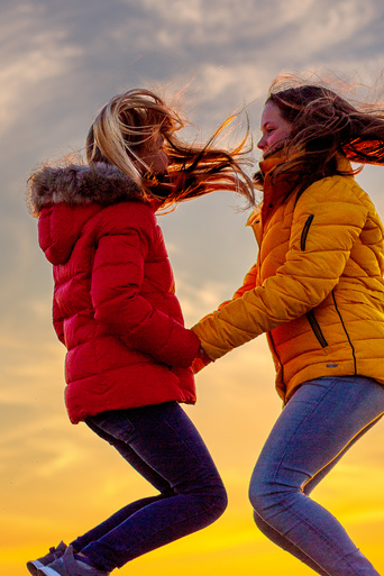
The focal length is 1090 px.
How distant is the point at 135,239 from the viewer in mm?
4668

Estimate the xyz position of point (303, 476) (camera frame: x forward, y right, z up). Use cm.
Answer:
(453, 47, -79)

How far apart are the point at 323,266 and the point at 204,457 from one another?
1.00 m

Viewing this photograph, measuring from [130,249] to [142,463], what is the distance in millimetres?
954

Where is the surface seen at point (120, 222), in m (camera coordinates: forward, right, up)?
(4.66, -0.30, 0.28)

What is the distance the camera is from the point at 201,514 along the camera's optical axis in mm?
4789

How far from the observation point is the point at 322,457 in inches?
180

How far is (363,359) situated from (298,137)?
1.06m

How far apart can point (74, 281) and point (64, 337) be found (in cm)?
28

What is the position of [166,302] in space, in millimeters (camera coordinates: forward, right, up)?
(4825, -111, -64)

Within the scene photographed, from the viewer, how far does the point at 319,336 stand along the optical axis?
4.63 m

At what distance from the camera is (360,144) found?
5172 millimetres

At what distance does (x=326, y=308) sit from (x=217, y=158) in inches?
38.0

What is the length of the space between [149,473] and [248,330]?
0.80m

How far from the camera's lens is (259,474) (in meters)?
4.53

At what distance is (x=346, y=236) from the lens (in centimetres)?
469

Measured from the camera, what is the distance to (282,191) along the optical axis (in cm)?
502

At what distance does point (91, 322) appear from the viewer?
15.5ft
